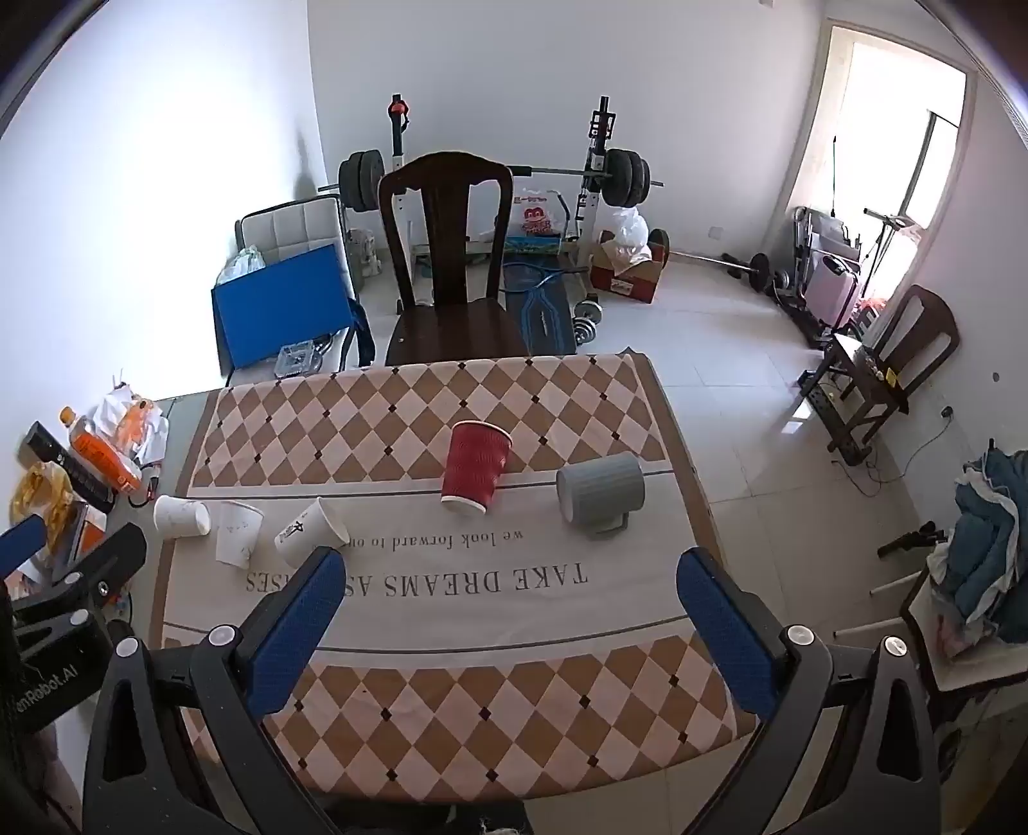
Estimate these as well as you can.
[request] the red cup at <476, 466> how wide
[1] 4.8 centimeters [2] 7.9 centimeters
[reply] 2
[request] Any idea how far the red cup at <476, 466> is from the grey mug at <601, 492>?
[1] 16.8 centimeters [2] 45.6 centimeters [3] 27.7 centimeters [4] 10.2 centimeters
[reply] 1
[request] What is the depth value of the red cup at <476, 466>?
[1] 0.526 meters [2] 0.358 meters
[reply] 1
